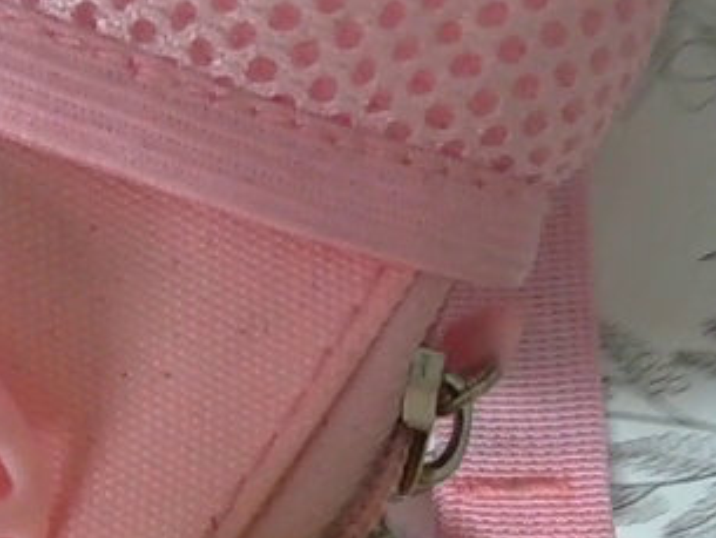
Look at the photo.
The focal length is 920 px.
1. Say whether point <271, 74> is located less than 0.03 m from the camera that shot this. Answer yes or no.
no
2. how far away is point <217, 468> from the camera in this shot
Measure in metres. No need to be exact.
approximately 0.07 m
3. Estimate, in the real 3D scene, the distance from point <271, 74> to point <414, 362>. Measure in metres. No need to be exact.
approximately 0.03 m
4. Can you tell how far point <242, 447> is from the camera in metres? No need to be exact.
approximately 0.07 m
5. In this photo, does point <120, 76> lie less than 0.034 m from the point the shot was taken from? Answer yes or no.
no
